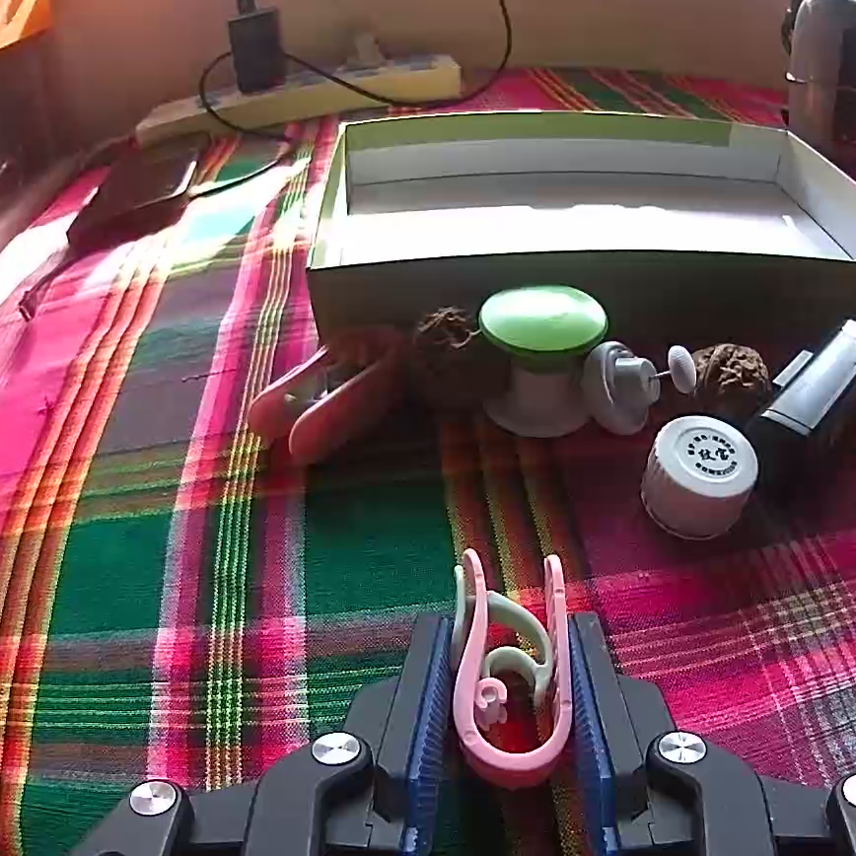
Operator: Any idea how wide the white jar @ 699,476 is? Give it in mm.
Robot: approximately 26 millimetres
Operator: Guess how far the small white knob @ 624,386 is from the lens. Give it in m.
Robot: approximately 0.156 metres
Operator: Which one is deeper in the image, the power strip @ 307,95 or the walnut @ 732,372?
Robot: the power strip
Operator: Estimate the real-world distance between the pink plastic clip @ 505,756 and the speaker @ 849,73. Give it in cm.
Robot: approximately 44.3 centimetres
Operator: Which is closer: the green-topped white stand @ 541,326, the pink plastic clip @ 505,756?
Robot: the pink plastic clip
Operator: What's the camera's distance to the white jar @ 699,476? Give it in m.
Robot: approximately 0.137 metres
